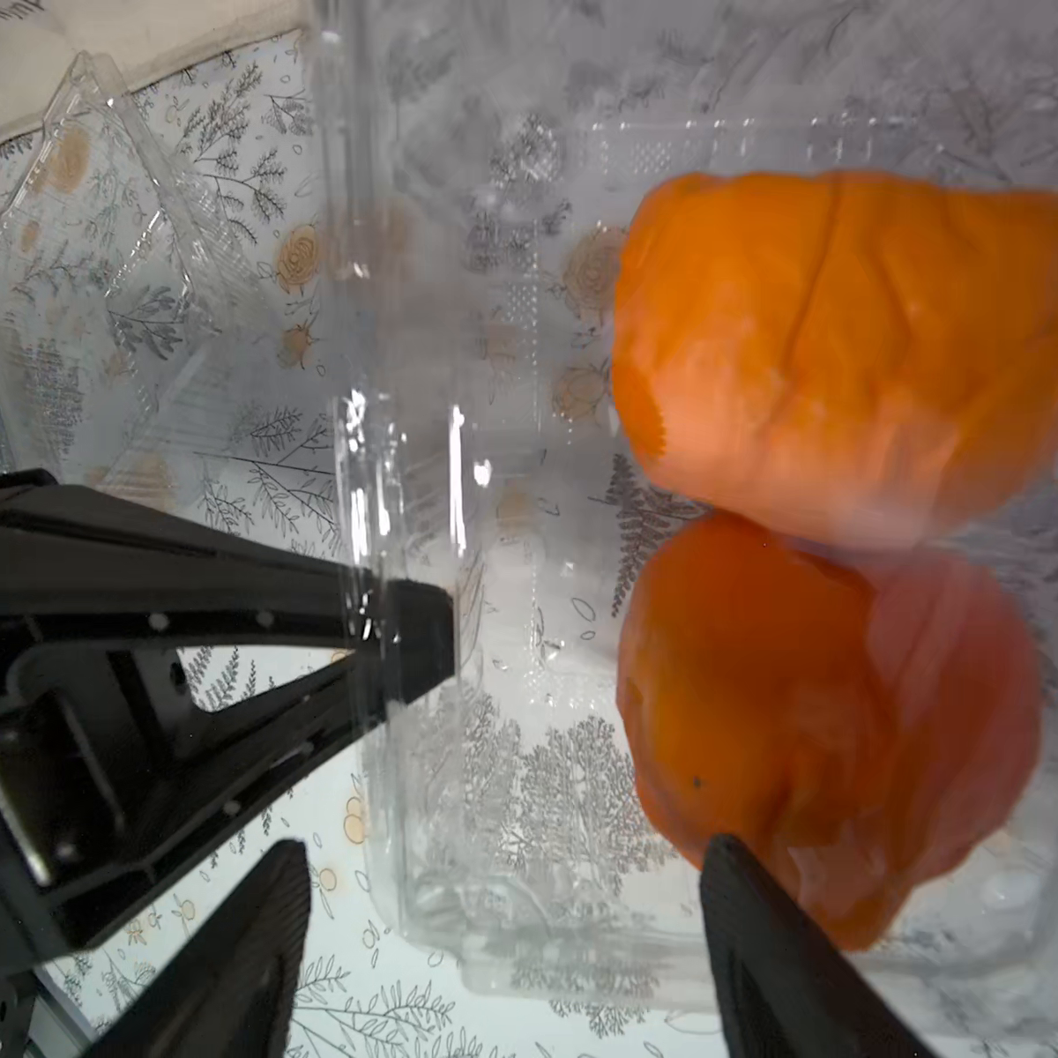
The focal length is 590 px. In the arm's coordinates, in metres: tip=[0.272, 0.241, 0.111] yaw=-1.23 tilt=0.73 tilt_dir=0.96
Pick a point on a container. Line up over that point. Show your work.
Container: at (509, 119)
Going straight down, the gripper lands at: (648, 745)
Offset right in the picture ~ -0.047 m
Offset up in the picture ~ 0.210 m
Picture right, in the arm's axes = (cos(yaw), sin(yaw)) = (cos(-1.23), sin(-1.23)) = (0.334, -0.942)
Picture up, in the arm's axes = (-sin(yaw), cos(yaw)) = (0.942, 0.334)
Move = offset right * picture right + offset up * picture up = -0.047 * (0.334, -0.942) + 0.210 * (0.942, 0.334) = (0.182, 0.114) m
Goal = tip + move = (0.272, 0.241) + (0.182, 0.114) = (0.454, 0.355) m
Length of the move = sqrt(0.182**2 + 0.114**2) = 0.215 m
Lined up already (within 0.02 m)? 0.215 >= 0.02, so no
